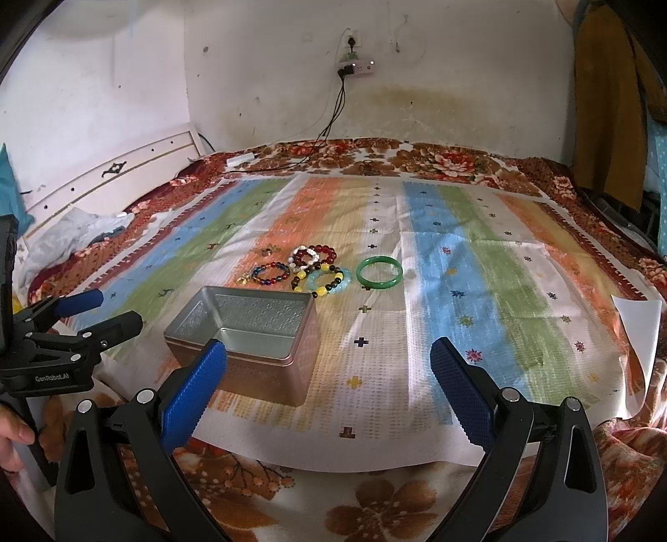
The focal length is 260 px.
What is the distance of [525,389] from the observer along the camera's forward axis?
0.664 feet

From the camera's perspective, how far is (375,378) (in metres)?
0.241

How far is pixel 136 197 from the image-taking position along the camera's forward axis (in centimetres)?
87.0

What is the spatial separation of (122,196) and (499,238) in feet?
4.448

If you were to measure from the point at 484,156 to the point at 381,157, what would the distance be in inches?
18.34

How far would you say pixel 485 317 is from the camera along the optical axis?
30.7 cm

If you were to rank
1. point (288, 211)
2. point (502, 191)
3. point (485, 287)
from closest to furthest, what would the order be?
point (485, 287) < point (288, 211) < point (502, 191)

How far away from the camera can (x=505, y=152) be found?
934 millimetres

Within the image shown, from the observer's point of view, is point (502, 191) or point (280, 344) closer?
point (280, 344)

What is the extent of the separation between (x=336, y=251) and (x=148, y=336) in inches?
13.73

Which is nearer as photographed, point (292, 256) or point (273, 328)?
point (273, 328)

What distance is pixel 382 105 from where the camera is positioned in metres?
0.980

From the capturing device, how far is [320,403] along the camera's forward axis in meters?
0.224

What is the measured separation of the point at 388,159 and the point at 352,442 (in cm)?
102.7

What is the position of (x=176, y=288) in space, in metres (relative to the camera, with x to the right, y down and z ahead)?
(-0.270, 0.027, 0.386)

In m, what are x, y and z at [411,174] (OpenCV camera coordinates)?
(0.298, -0.370, 0.883)

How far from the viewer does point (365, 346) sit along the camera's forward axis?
0.924 feet

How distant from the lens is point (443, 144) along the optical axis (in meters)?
1.014

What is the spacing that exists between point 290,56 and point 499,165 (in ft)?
3.574

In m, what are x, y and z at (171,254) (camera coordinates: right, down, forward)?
(-0.358, -0.041, 0.490)

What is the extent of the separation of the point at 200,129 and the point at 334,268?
55.78 inches

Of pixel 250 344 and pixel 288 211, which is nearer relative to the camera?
pixel 250 344

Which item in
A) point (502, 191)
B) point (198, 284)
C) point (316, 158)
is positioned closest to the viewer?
point (198, 284)
